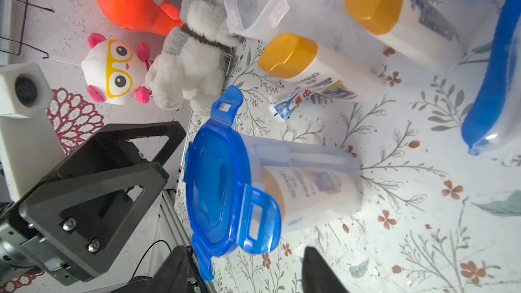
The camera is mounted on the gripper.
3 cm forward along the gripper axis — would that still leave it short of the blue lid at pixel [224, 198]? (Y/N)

Y.

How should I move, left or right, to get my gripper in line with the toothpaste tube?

Right.

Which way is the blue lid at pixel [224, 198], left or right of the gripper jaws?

Left.

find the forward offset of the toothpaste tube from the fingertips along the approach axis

About 22.3 cm.

